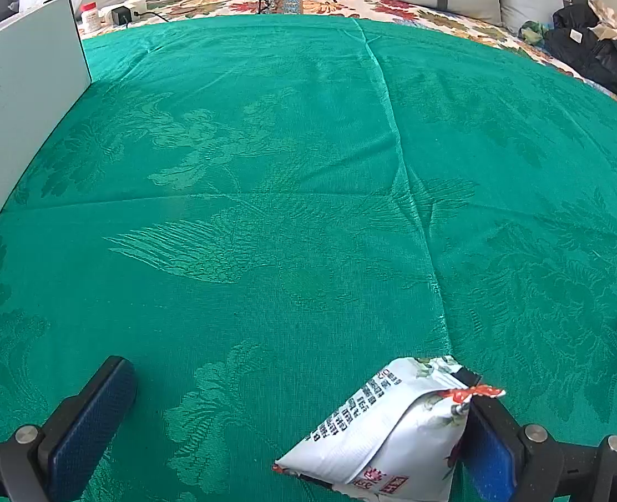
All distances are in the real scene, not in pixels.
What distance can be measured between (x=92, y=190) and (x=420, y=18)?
948 mm

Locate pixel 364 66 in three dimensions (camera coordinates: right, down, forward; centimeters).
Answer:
(5.4, -16.7, 27.5)

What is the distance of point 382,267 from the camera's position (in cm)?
14.1

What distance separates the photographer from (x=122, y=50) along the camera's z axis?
1.013ft

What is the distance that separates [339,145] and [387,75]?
0.425ft

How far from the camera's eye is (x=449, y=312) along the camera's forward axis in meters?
0.13

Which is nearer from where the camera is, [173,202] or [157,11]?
[173,202]

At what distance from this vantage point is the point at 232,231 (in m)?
0.15

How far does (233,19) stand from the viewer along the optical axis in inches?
14.53

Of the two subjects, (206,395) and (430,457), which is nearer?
(430,457)

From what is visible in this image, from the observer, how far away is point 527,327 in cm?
12.7

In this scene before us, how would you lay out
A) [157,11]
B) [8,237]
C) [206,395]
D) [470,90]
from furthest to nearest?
1. [157,11]
2. [470,90]
3. [8,237]
4. [206,395]

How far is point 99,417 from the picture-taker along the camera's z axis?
76mm

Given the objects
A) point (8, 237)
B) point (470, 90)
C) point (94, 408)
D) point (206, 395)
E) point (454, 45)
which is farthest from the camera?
point (454, 45)

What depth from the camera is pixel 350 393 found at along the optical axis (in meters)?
0.11

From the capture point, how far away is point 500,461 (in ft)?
0.21

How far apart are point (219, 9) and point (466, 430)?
0.92 m

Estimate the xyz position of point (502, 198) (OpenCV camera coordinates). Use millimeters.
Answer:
(115, -31, 177)

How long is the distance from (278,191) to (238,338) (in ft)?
0.25

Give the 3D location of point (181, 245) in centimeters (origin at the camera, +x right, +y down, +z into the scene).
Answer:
(-5.5, -0.3, 14.1)

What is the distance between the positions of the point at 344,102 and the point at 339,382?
0.626 feet

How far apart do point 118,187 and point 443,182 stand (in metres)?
0.18

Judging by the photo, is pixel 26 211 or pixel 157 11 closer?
pixel 26 211
